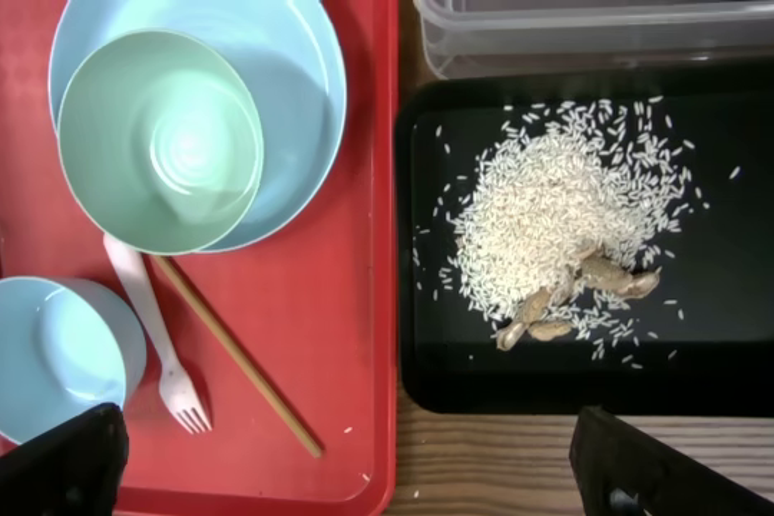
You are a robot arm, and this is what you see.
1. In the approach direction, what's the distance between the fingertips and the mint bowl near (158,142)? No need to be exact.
Approximately 0.23 m.
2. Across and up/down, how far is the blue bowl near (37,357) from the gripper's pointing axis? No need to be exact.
Left: 0.23 m, down: 0.14 m.
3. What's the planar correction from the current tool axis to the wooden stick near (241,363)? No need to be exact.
Left: 0.07 m, down: 0.13 m.
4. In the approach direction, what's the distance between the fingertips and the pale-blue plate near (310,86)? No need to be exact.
Approximately 0.22 m.
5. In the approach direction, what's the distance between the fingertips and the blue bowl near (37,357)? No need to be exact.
Approximately 0.20 m.
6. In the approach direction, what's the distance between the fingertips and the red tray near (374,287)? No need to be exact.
Approximately 0.20 m.
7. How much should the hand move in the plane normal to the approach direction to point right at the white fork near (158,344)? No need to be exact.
Left: 0.14 m, down: 0.12 m.
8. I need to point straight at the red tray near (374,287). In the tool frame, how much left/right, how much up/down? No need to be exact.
Right: 0.02 m, down: 0.07 m.
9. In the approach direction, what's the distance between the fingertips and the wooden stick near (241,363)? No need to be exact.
Approximately 0.19 m.
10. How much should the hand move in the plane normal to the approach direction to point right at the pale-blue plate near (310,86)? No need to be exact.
Left: 0.02 m, up: 0.05 m.
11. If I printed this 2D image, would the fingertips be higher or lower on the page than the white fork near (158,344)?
Lower.
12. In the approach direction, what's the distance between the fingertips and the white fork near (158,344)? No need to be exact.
Approximately 0.20 m.
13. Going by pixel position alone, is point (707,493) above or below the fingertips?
Below.
